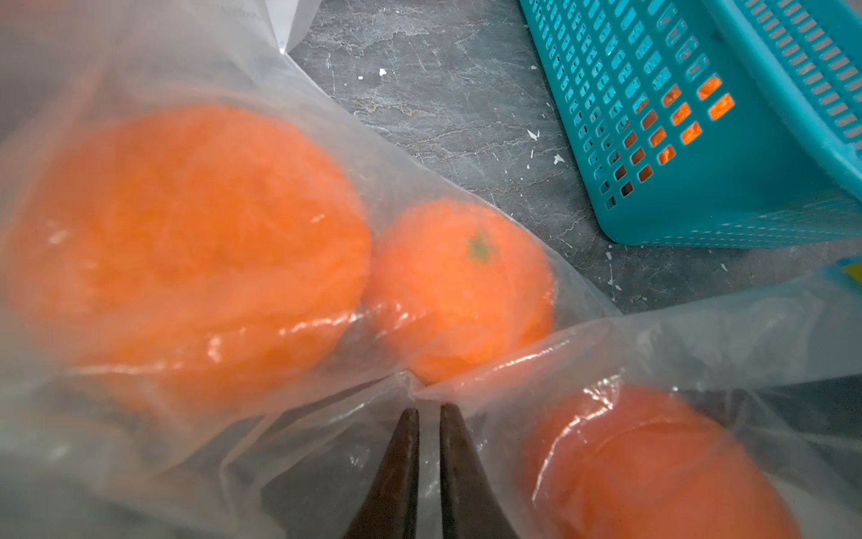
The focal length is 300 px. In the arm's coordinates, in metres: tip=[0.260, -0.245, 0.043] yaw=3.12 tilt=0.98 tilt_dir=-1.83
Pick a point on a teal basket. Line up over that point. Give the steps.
Teal basket: pixel (707, 96)
Going straight down, the gripper lands at: (406, 426)
Offset right in the picture ≈ 0.103 m
Offset up in the picture ≈ 0.115 m
Picture right, in the arm's axes = (cos(yaw), sin(yaw)) = (cos(3.12), sin(3.12)) = (-1.000, 0.022)
Picture up, in the arm's axes = (-sin(yaw), cos(yaw)) = (-0.022, -1.000)
Move = offset right × picture right + offset up × picture up = 0.103 × (-1.000, 0.022) + 0.115 × (-0.022, -1.000) = (-0.106, -0.113) m
New position = tip + move = (0.260, -0.245) + (-0.106, -0.113) = (0.154, -0.358) m
Distance to move = √((-0.106)² + (-0.113)²) = 0.155 m
Already lined up (within 0.02 m)? 0.155 ≥ 0.02, so no
